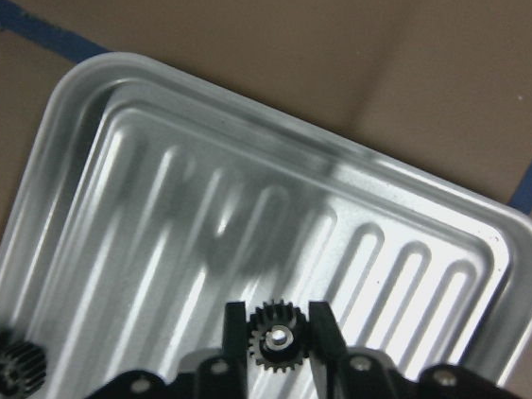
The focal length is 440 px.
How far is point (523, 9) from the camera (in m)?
0.163
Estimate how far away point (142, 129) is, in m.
0.170
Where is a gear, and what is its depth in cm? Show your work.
Location: (277, 323)
Endpoints: (275, 303), (279, 368)
Apparent size = sqrt((279 - 275)**2 + (368 - 303)**2) = 65 px
True size ~ 2.0 cm
Distance from the camera = focal length * true size / apparent size = 440 * 2.0 / 65 = 13.5 cm
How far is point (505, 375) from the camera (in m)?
0.174
